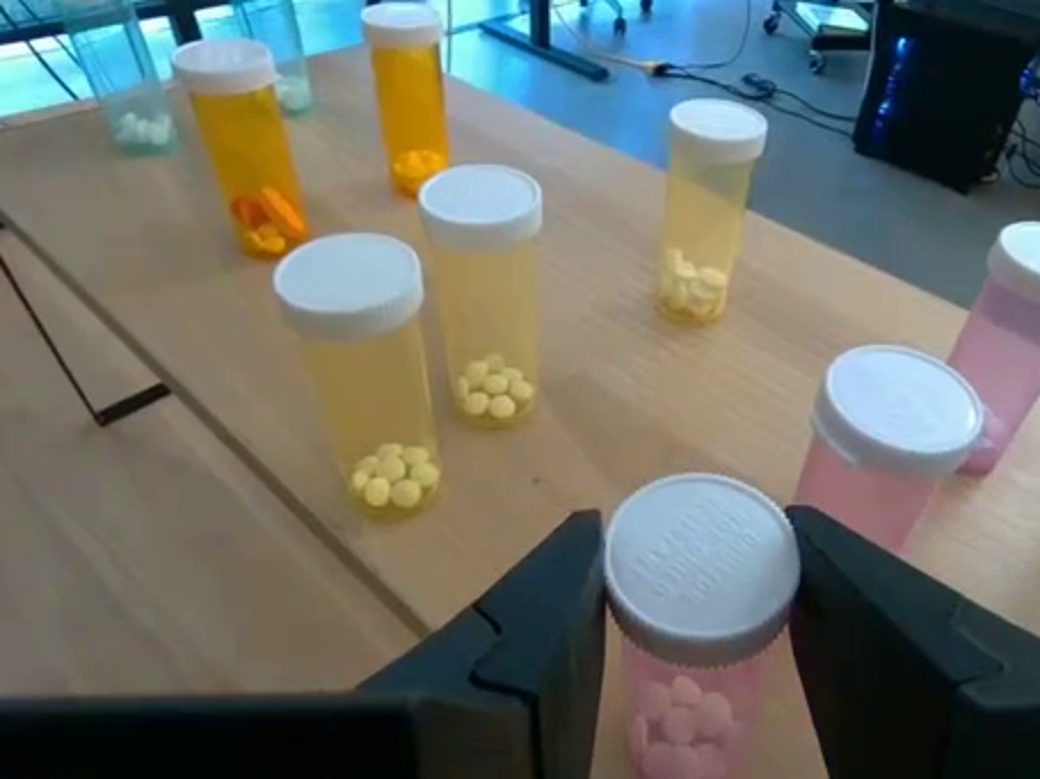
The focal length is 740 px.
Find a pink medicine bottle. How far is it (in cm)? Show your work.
Pixel: (899, 410)
Opposite edges: (815, 404), (949, 473)
Span in the image = sqrt((949 - 815)**2 + (473 - 404)**2) = 151 px
Real span ~ 2.4 cm
Depth = focal length * real span / span in the image = 740 * 2.4 / 151 = 11.8 cm
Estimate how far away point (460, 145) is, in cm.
31.4
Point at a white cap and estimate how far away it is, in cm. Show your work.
Pixel: (700, 558)
Opposite edges: (701, 474), (701, 665)
Span in the image = 665 - 474 = 191 px
Real span ~ 2.6 cm
Depth = focal length * real span / span in the image = 740 * 2.6 / 191 = 10.1 cm
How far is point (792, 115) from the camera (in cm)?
287.6
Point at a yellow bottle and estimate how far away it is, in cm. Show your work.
Pixel: (222, 67)
Opposite edges: (210, 159), (285, 131)
Span in the image = sqrt((285 - 210)**2 + (159 - 131)**2) = 80 px
Real span ~ 2.4 cm
Depth = focal length * real span / span in the image = 740 * 2.4 / 80 = 22.2 cm
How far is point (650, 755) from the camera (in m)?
0.120
